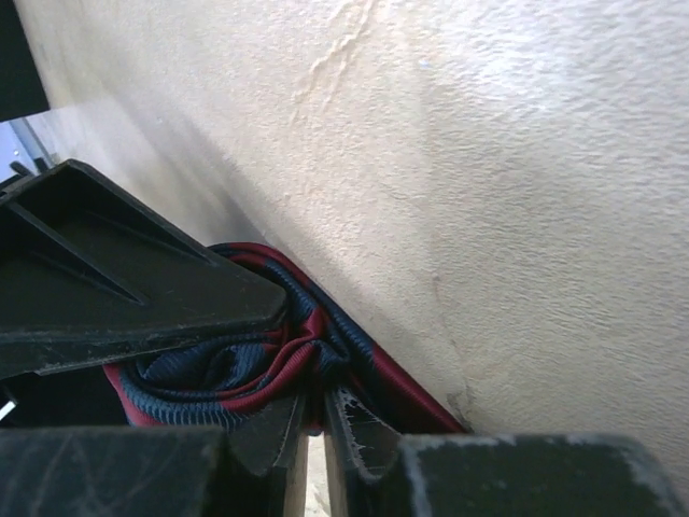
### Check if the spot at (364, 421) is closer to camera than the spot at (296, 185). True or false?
true

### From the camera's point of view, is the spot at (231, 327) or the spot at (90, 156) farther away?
the spot at (90, 156)

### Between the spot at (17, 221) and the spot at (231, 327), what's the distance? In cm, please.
6.7 cm

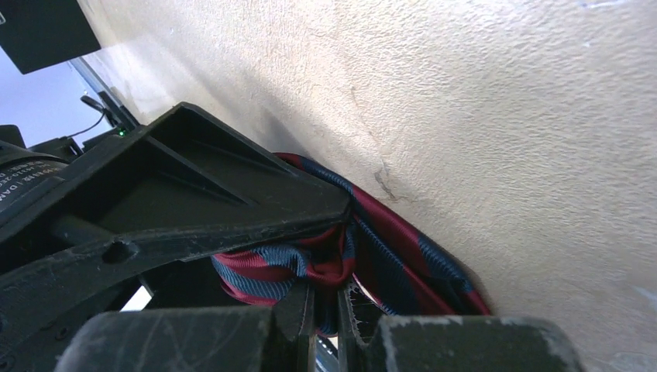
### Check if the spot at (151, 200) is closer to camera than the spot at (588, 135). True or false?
false

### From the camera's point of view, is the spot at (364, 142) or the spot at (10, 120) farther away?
the spot at (10, 120)

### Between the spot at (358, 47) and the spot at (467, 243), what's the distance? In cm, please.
6.7 cm

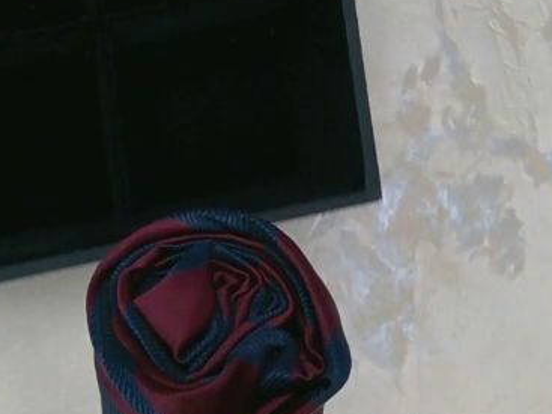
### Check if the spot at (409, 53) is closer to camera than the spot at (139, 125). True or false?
false

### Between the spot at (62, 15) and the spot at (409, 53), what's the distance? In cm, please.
17.2 cm

